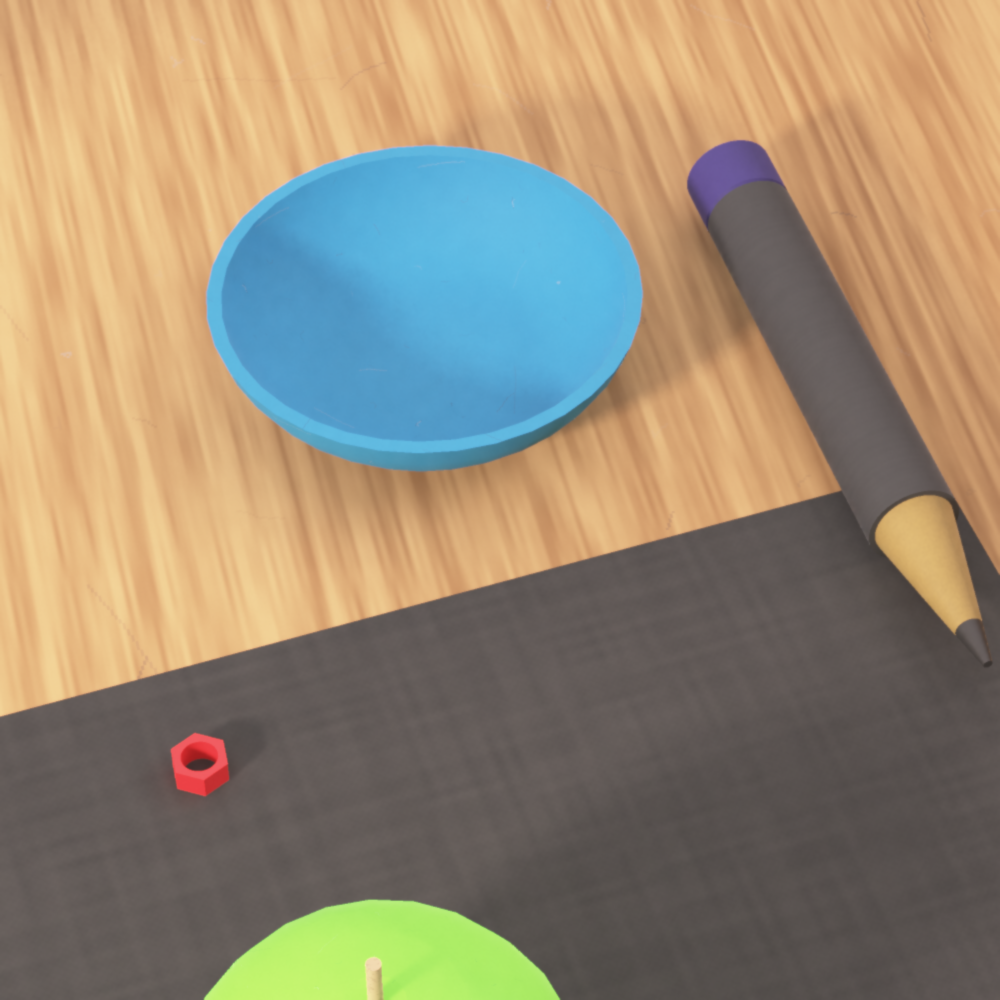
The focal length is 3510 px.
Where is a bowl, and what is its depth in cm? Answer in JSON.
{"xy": [424, 306], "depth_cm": 72.7}
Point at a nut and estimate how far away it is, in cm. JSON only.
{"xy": [200, 751], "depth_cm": 65.2}
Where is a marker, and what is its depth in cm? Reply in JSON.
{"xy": [837, 380], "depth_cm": 69.2}
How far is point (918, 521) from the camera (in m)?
0.669
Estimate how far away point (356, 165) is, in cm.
72.7
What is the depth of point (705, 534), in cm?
68.9
